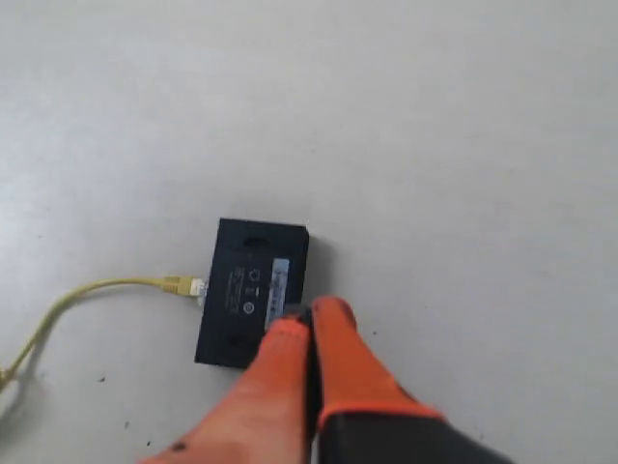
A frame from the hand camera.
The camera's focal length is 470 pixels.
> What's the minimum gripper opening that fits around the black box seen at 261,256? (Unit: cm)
5.3cm.
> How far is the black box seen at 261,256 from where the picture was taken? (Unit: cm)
27.5cm.
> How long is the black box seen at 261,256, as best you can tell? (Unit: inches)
3.2in.
